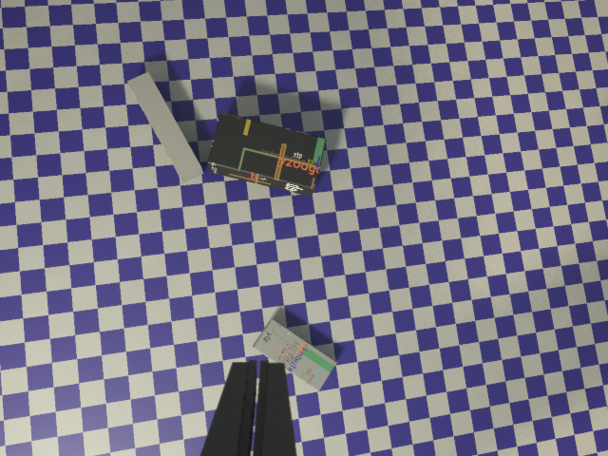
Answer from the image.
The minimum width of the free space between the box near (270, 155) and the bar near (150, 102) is 0.4 cm.
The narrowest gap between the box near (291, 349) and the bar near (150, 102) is 11.0 cm.
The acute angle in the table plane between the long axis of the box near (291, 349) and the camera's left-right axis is 34°.
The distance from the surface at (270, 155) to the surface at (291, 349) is 12.9 cm.
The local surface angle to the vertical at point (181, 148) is 90°.
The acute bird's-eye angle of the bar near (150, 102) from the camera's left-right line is 60°.
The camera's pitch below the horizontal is 79°.
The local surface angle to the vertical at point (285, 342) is 90°.
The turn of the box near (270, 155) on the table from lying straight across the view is 12°.
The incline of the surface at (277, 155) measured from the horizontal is 0°.
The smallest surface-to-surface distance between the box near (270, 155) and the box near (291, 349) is 8.8 cm.
